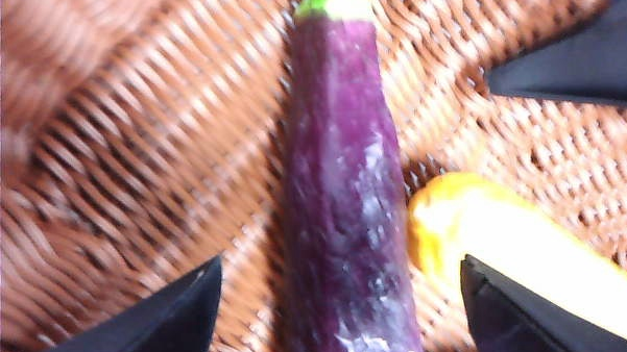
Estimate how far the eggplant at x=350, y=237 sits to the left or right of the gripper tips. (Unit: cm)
0.2 centimetres to the right
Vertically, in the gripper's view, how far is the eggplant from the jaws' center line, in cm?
1.8 centimetres up
